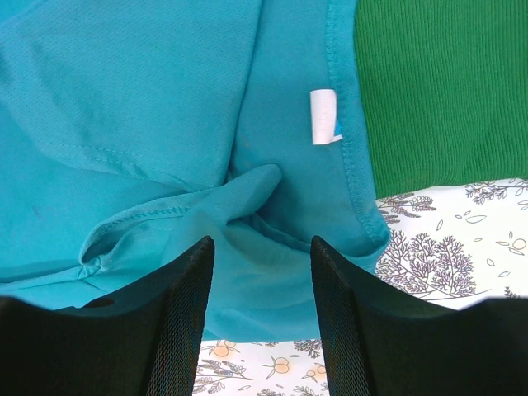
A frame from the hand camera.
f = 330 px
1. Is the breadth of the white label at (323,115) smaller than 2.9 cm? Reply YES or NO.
YES
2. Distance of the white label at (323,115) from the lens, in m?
approximately 0.167 m
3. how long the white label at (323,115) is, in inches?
approximately 1.1 in
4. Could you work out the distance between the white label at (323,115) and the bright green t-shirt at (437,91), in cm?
approximately 5.6 cm
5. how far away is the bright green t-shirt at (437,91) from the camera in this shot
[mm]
approximately 157 mm
